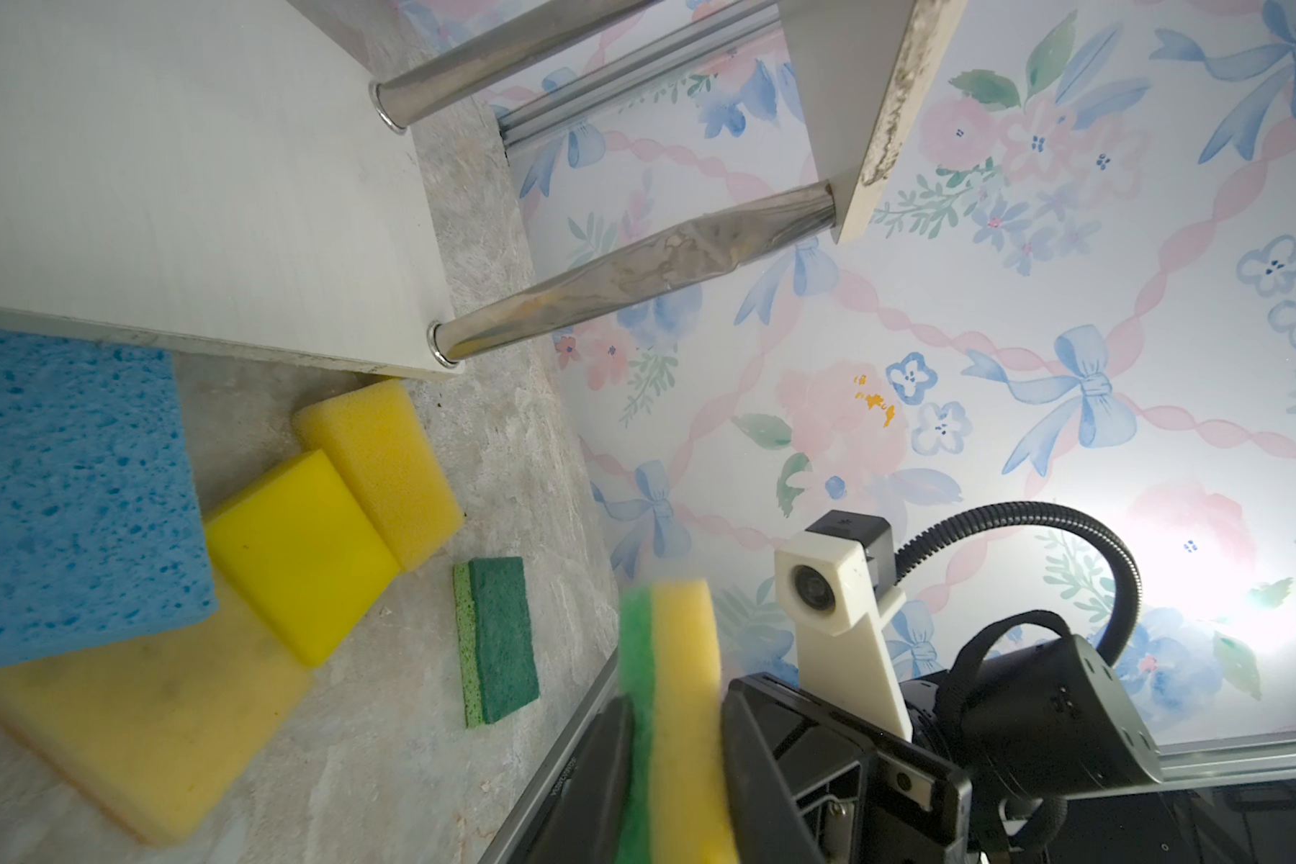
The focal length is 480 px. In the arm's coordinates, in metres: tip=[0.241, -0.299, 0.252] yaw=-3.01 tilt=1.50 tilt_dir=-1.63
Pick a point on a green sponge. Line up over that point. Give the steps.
Green sponge: at (487, 580)
Spot straight below the gripper: (671, 724)
Gap right in the picture: about 0.162 m (measured parallel to the ground, though from here the point appears left of the landing spot)
Gap up in the picture: about 0.204 m
Picture right, in the arm's axes = (cos(yaw), sin(yaw)) = (cos(-3.01), sin(-3.01)) = (-0.991, -0.131)
Picture up, in the arm's axes = (-sin(yaw), cos(yaw)) = (0.131, -0.991)
Move = gap right * picture right + gap up * picture up = 0.162 * (-0.991, -0.131) + 0.204 * (0.131, -0.991) = (-0.134, -0.223) m
Target = tip + move = (0.241, -0.299) + (-0.134, -0.223) = (0.107, -0.522) m
Length of the move = sqrt((-0.134)^2 + (-0.223)^2) = 0.260 m
Lined up already (within 0.02 m)? 0.260 >= 0.02, so no
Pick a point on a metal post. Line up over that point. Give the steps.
Metal post: at (703, 247)
Spot straight below the gripper: (671, 724)
Gap right in the picture: about 0.005 m
Gap up in the picture: about 0.256 m
Picture right, in the arm's axes = (cos(yaw), sin(yaw)) = (cos(-3.01), sin(-3.01)) = (-0.991, -0.131)
Picture up, in the arm's axes = (-sin(yaw), cos(yaw)) = (0.131, -0.991)
Move = gap right * picture right + gap up * picture up = 0.005 * (-0.991, -0.131) + 0.256 * (0.131, -0.991) = (0.029, -0.254) m
Target = tip + move = (0.241, -0.299) + (0.029, -0.254) = (0.270, -0.553) m
Length of the move = sqrt(0.029^2 + (-0.254)^2) = 0.256 m
Lined up already (within 0.02 m)? 0.256 >= 0.02, so no
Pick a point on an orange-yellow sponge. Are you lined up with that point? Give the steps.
Orange-yellow sponge: at (367, 430)
Spot straight below the gripper: (671, 724)
Gap right in the picture: about 0.013 m (measured parallel to the ground, though from here the point appears left of the landing spot)
Gap up in the picture: about 0.204 m
Picture right, in the arm's axes = (cos(yaw), sin(yaw)) = (cos(-3.01), sin(-3.01)) = (-0.991, -0.131)
Picture up, in the arm's axes = (-sin(yaw), cos(yaw)) = (0.131, -0.991)
Move = gap right * picture right + gap up * picture up = 0.013 * (-0.991, -0.131) + 0.204 * (0.131, -0.991) = (0.014, -0.204) m
Target = tip + move = (0.241, -0.299) + (0.014, -0.204) = (0.255, -0.503) m
Length of the move = sqrt(0.014^2 + (-0.204)^2) = 0.204 m
Lined up (within 0.02 m)? 0.204 >= 0.02, so no
